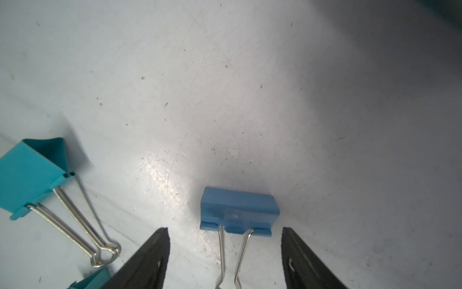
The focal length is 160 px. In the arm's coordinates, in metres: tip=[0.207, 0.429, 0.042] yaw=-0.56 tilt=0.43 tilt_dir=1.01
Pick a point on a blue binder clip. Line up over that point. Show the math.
Blue binder clip: pixel (238, 211)
Going straight down, the gripper lands at: (226, 223)
Error right in the picture: about 0.008 m
Error up in the picture: about 0.010 m
Picture right, in the arm's axes = (cos(yaw), sin(yaw)) = (cos(-0.56), sin(-0.56)) = (0.847, -0.531)
Picture up, in the arm's axes = (-sin(yaw), cos(yaw)) = (0.531, 0.847)
Move = error right * picture right + error up * picture up = 0.008 * (0.847, -0.531) + 0.010 * (0.531, 0.847) = (0.012, 0.004) m
Target = tip + move = (0.207, 0.429) + (0.012, 0.004) = (0.219, 0.433) m
Distance to move = sqrt(0.012^2 + 0.004^2) = 0.013 m
Lined up before the move (within 0.02 m)? 0.013 < 0.02, so yes
